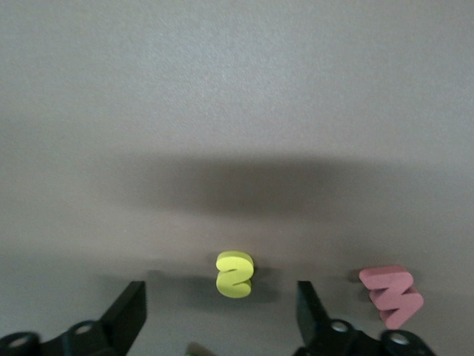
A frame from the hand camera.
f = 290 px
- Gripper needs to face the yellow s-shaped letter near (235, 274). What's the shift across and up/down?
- right by 8mm, up by 13mm
